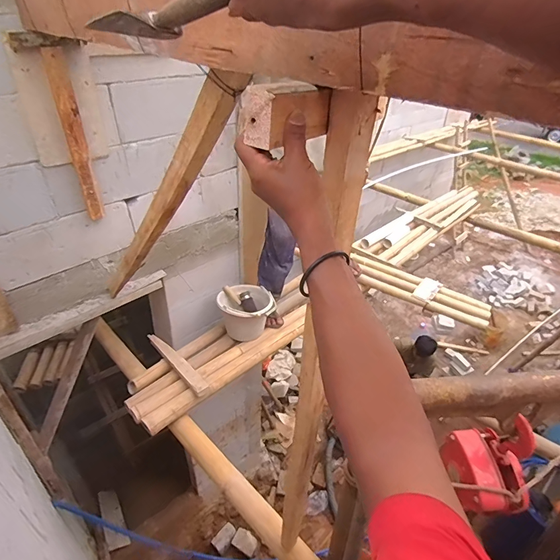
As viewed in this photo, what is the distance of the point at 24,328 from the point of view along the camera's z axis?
1.362 m

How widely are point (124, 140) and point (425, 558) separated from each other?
1.505m

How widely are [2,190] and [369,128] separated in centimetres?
122.0

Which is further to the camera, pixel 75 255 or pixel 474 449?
pixel 75 255

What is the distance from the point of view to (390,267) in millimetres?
2435

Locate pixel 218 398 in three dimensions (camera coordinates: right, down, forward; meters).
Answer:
(-0.414, 0.804, 2.536)

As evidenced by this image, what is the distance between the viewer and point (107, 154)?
134.1 centimetres

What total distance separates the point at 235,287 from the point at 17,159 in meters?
1.094

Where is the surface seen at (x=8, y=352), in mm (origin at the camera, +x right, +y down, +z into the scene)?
(-972, 259, 1341)

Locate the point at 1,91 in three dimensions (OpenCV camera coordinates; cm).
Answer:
(-79.9, -54.0, 107.6)

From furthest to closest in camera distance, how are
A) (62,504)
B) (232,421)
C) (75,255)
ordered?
(232,421) → (62,504) → (75,255)

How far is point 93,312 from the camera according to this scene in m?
1.515

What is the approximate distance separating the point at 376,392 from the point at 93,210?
1334 mm

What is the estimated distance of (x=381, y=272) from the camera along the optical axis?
2375 millimetres

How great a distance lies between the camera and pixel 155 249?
5.356ft

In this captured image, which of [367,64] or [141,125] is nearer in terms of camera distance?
[367,64]

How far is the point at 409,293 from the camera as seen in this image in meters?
2.243

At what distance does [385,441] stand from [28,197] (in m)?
1.370

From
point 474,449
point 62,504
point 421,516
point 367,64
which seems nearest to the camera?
point 421,516

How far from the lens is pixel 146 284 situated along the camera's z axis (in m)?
1.663

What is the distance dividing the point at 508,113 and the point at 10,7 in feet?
4.327

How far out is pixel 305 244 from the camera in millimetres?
379

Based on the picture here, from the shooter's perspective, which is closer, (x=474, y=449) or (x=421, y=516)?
(x=421, y=516)
